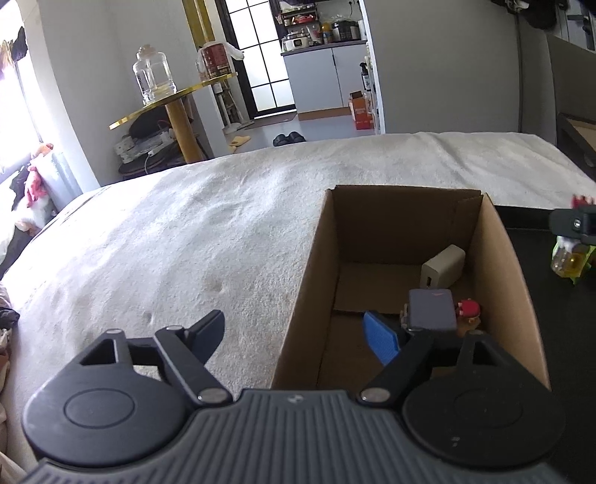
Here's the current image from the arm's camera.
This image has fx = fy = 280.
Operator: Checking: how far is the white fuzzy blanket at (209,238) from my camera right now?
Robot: 39.9 cm or so.
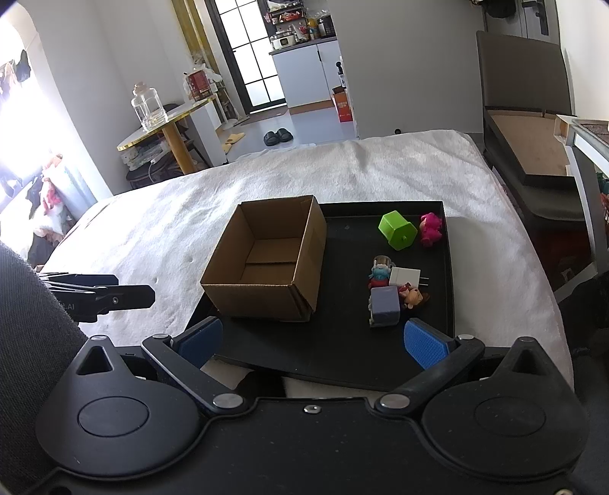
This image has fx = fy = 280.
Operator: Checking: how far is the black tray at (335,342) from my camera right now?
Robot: 35.9 cm or so.
